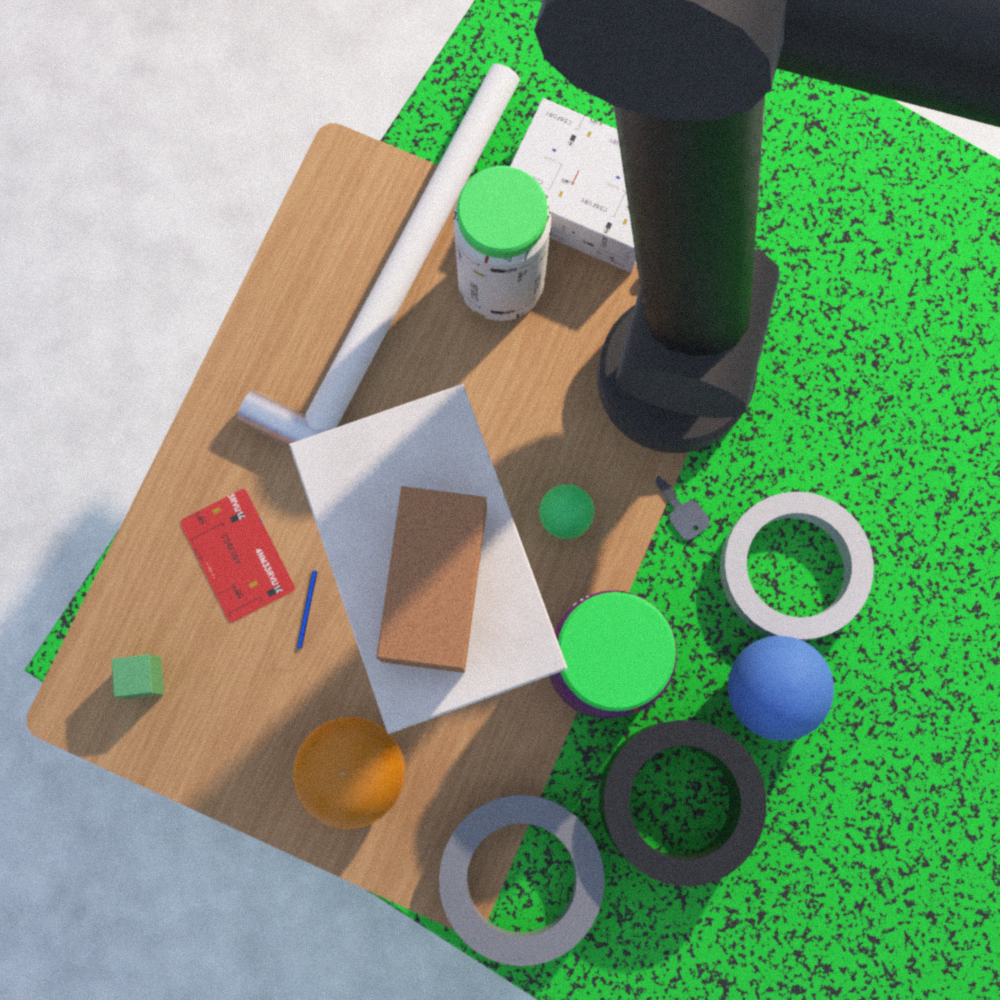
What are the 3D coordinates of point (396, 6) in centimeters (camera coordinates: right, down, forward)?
(-13.3, -63.4, 178.6)

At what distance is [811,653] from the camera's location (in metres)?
0.95

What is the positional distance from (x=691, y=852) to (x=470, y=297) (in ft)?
1.41

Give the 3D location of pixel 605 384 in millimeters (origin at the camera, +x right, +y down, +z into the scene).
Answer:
(77, -84, 1012)

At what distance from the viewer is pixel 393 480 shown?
765 millimetres

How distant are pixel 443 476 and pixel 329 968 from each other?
3.254 feet

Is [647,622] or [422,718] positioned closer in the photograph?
[422,718]

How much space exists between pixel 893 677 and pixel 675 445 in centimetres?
23.1

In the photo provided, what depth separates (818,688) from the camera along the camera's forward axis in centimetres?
94.1

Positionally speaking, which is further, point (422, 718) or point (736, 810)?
point (736, 810)

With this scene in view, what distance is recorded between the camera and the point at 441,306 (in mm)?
1057

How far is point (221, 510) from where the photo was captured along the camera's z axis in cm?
102.8

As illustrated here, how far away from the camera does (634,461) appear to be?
3.400ft

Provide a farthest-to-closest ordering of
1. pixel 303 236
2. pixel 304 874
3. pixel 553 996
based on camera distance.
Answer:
pixel 304 874, pixel 303 236, pixel 553 996

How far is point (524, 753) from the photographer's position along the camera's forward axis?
999 mm

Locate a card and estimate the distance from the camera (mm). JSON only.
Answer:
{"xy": [237, 555], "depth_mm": 1022}

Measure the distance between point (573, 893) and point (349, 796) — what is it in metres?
0.18

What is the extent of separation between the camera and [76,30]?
5.834 ft
